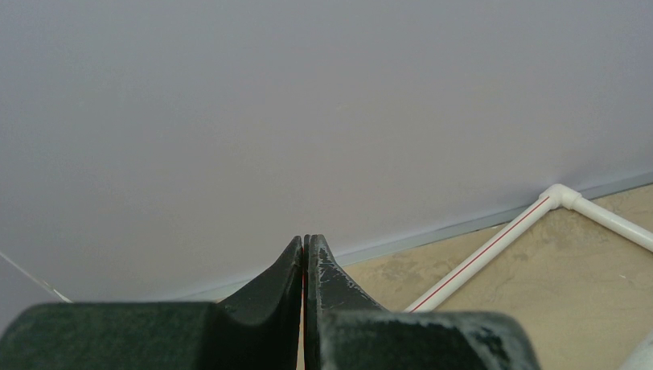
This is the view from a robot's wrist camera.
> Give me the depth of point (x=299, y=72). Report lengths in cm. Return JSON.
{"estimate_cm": 40.0}
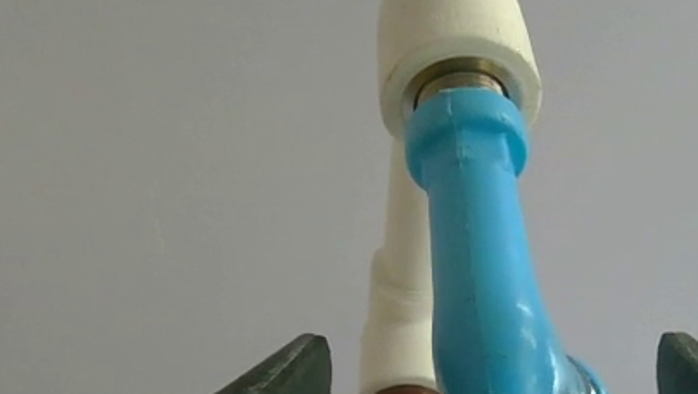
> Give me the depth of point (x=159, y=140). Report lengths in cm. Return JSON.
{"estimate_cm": 55.0}
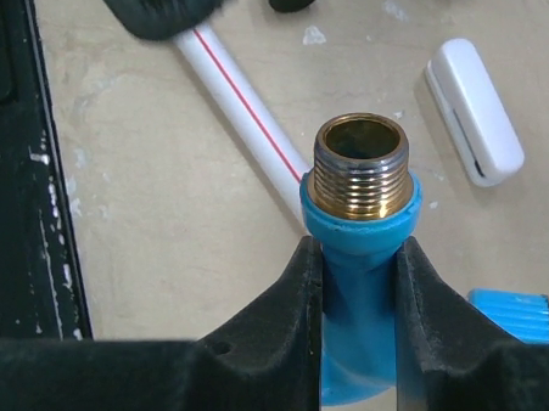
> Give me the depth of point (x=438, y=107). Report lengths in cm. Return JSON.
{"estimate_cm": 37.9}
